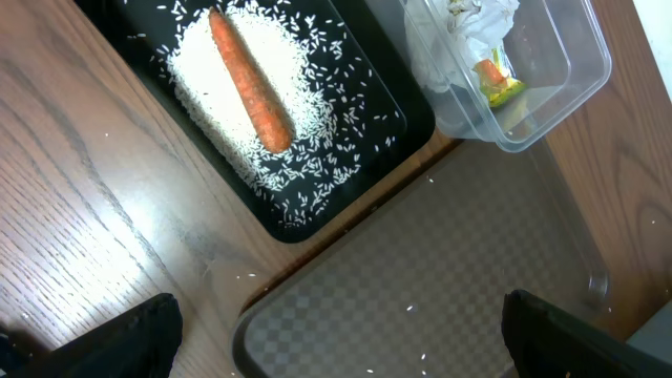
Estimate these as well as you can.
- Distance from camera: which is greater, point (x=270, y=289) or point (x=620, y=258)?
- The more distant is point (x=620, y=258).
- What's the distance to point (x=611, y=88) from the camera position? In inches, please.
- 16.5 inches or so.
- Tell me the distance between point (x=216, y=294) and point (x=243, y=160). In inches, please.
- Straight line: 5.2 inches.
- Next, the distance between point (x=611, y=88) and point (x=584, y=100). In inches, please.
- 7.4 inches or so.
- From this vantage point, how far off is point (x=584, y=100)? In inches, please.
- Roughly 11.4 inches from the viewpoint.
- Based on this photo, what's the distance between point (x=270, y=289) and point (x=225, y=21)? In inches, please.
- 9.7 inches or so.
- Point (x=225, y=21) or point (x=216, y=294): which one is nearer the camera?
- Point (x=225, y=21) is closest.
